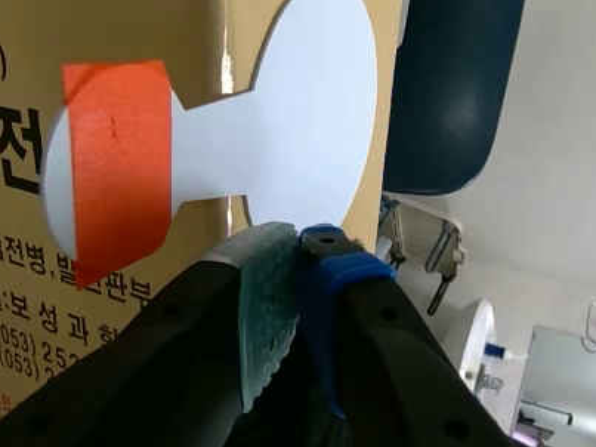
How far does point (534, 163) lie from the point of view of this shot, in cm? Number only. 176.7
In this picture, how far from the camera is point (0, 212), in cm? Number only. 15.2
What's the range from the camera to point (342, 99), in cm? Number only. 16.1
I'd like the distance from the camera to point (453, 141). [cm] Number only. 67.4
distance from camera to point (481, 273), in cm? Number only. 258.1
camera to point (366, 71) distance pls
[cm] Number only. 16.8
